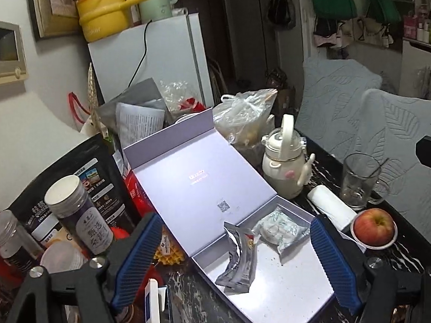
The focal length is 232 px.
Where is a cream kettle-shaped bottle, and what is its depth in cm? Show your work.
Location: (285, 165)
Edge pixels: (270, 133), (302, 189)
Size in the image = √((302 - 270)² + (189 - 133)²) = 64 px
Real size ≈ 13.4 cm
Distance from the camera = focal length · real size / size in the image = 232 · 13.4 / 64 = 48.6 cm
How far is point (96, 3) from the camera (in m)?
0.645
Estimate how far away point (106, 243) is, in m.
0.263
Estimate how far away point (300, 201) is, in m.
0.518
